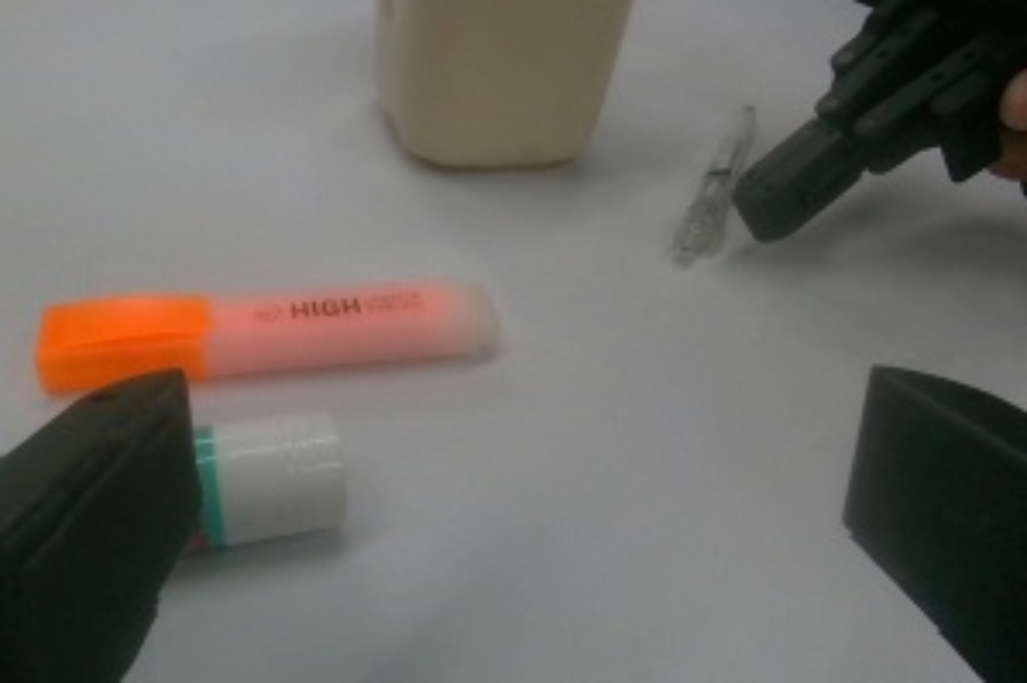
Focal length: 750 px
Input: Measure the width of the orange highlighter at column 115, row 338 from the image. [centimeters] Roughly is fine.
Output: 2 centimeters.
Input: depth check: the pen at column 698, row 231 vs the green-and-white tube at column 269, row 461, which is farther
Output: The pen.
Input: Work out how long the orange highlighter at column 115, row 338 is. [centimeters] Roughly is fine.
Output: 12 centimeters.
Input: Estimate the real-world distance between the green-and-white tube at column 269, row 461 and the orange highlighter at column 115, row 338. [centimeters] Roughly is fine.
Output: 6 centimeters.
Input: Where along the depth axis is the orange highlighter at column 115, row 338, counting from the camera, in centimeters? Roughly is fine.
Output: 19 centimeters.
